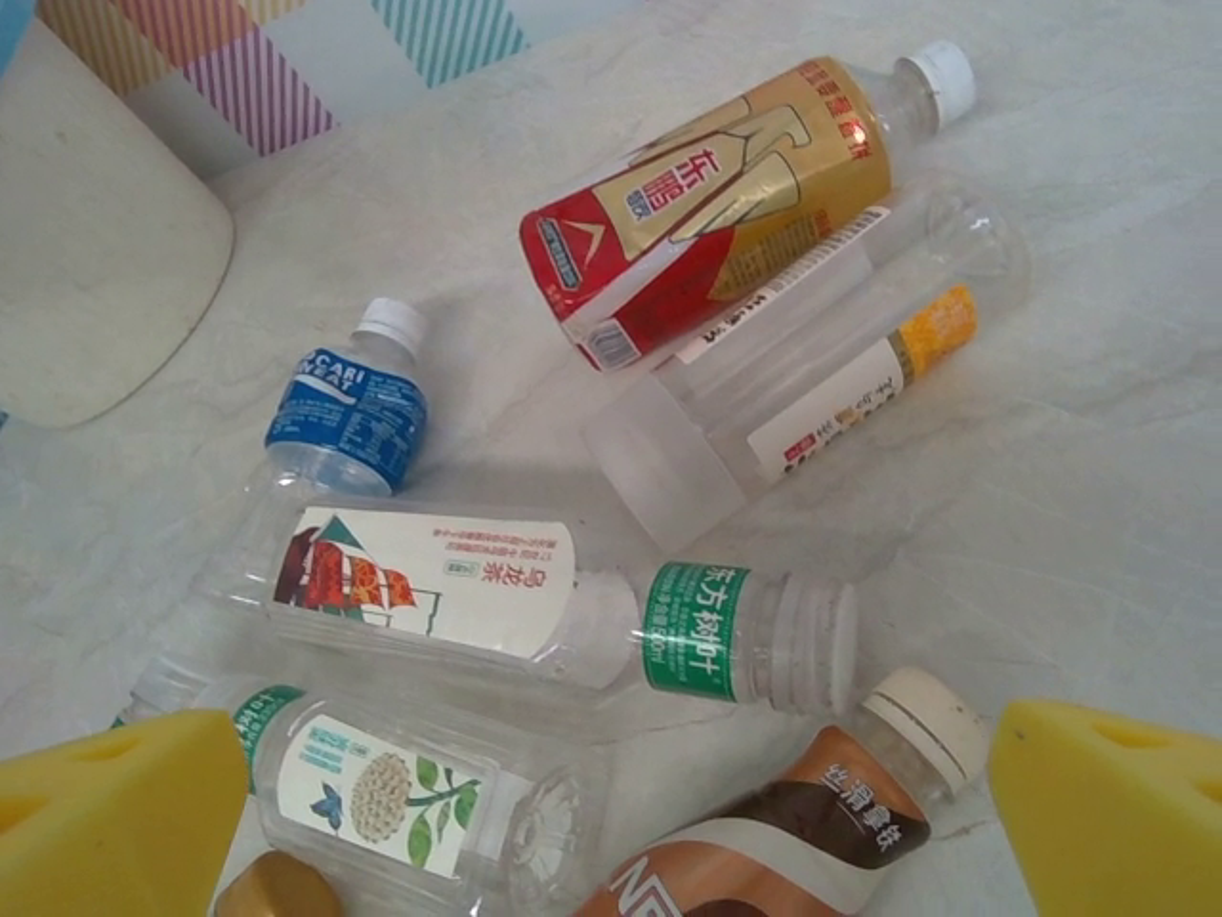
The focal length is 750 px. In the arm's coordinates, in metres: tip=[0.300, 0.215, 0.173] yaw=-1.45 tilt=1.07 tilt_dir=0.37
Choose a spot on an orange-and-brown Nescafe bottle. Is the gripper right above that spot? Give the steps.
Orange-and-brown Nescafe bottle: at (804, 849)
Spot straight below the gripper: (811, 836)
Gap right in the image ≈ -0.001 m
Gap up in the image ≈ -0.003 m
Image right, in the arm's axes = (cos(yaw), sin(yaw)) = (cos(-1.45), sin(-1.45)) = (0.121, -0.993)
Image up, in the arm's axes = (-sin(yaw), cos(yaw)) = (0.993, 0.121)
Move = gap right × image right + gap up × image up = -0.001 × (0.121, -0.993) + (-0.003) × (0.993, 0.121) = (-0.003, 0.001) m
Target = tip + move = (0.300, 0.215) + (-0.003, 0.001) = (0.297, 0.216) m
Length of the move = √((-0.003)² + 0.001²) = 0.003 m
Lined up (within 0.02 m)? 0.003 < 0.02, so yes
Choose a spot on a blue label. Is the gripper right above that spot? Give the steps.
Blue label: at (340, 405)
Spot straight below the gripper: (811, 836)
Gap right in the image ≈ -0.173 m
Gap up in the image ≈ 0.173 m
Image right, in the arm's axes = (cos(yaw), sin(yaw)) = (cos(-1.45), sin(-1.45)) = (0.121, -0.993)
Image up, in the arm's axes = (-sin(yaw), cos(yaw)) = (0.993, 0.121)
Move = gap right × image right + gap up × image up = -0.173 × (0.121, -0.993) + 0.173 × (0.993, 0.121) = (0.151, 0.193) m
Target = tip + move = (0.300, 0.215) + (0.151, 0.193) = (0.451, 0.408) m
Length of the move = √(0.151² + 0.193²) = 0.245 m
Lined up (within 0.02 m)? 0.245 ≥ 0.02, so no
